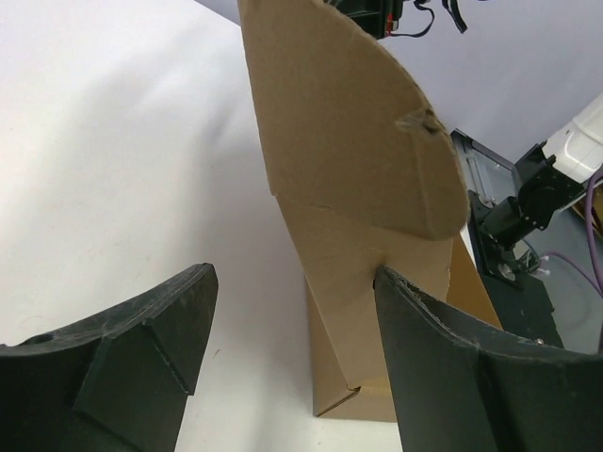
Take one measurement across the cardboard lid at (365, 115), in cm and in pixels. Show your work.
Physical span ~ 5.2 cm
Endpoints: (260, 134), (429, 104)
Apparent span = sqrt((429 - 260)**2 + (134 - 104)**2) = 172 px
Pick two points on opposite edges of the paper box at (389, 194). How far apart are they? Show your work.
Physical span ~ 6.0 cm
Endpoints: (283, 216), (461, 180)
Apparent span = sqrt((461 - 283)**2 + (216 - 180)**2) = 182 px
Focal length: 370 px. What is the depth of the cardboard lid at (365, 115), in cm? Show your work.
Distance = focal length * physical span / apparent span = 370 * 5.2 / 172 = 11.2 cm
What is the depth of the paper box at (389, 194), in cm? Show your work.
Distance = focal length * physical span / apparent span = 370 * 6.0 / 182 = 12.2 cm
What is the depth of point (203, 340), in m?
0.135
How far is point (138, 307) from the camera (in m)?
0.096
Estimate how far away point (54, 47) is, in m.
0.421
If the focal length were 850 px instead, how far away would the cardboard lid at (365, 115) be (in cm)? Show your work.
Distance = focal length * physical span / apparent span = 850 * 5.2 / 172 = 25.7 cm
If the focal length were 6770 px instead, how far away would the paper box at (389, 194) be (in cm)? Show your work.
Distance = focal length * physical span / apparent span = 6770 * 6.0 / 182 = 223.2 cm
